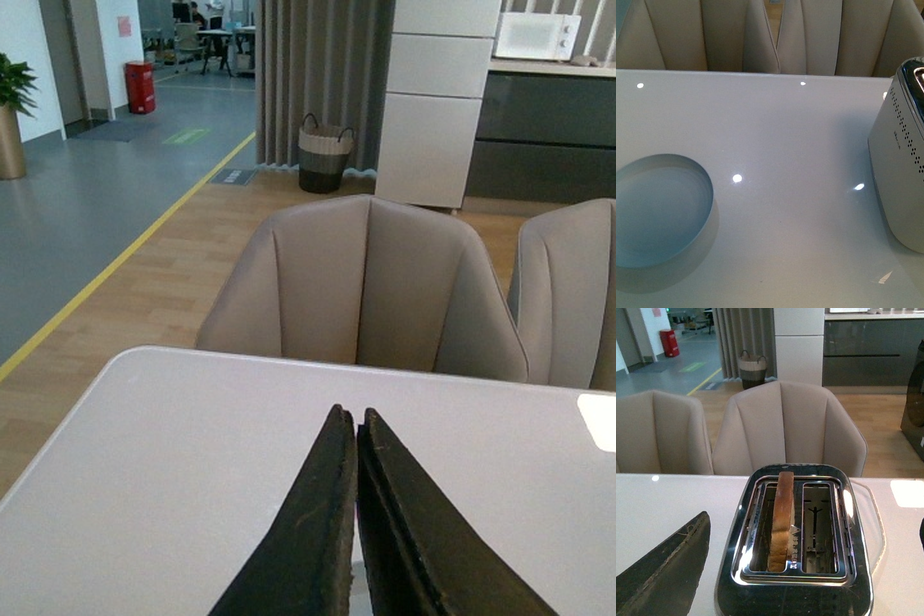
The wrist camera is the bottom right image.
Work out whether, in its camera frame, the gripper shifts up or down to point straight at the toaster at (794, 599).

down

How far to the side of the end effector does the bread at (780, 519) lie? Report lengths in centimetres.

left by 2.3

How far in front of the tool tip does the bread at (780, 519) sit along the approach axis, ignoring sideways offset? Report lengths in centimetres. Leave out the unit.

13.4

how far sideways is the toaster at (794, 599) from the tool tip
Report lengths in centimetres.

left by 0.8

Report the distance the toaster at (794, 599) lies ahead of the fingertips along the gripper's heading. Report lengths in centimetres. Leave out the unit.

5.9

